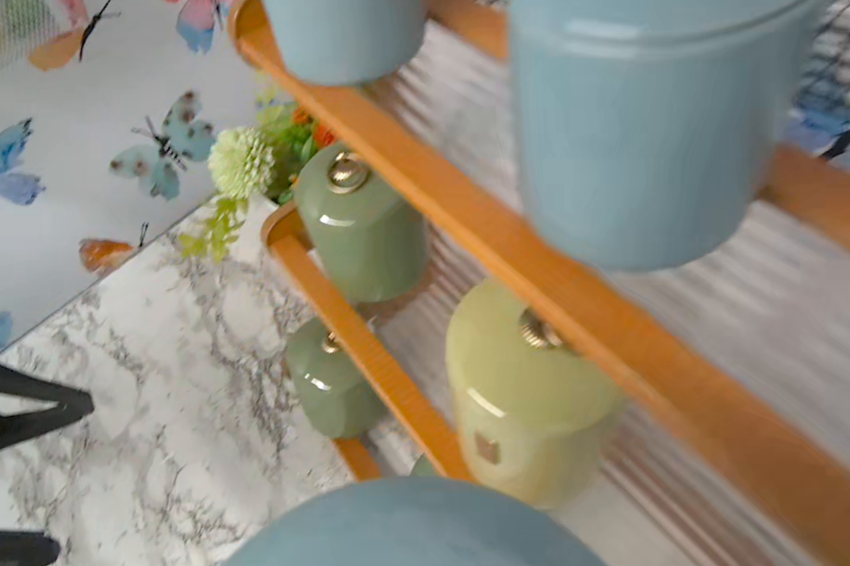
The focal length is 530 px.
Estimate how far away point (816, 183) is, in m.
0.176
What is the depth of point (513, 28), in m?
0.137
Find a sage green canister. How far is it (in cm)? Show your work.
Location: (365, 225)
Edge pixels: (302, 169), (412, 288)
Apparent size = √((412 - 302)² + (288 - 169)²) = 162 px
Real size ≈ 9.8 cm
Depth = focal length · real size / apparent size = 530 · 9.8 / 162 = 32.1 cm
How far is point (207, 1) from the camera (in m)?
0.663
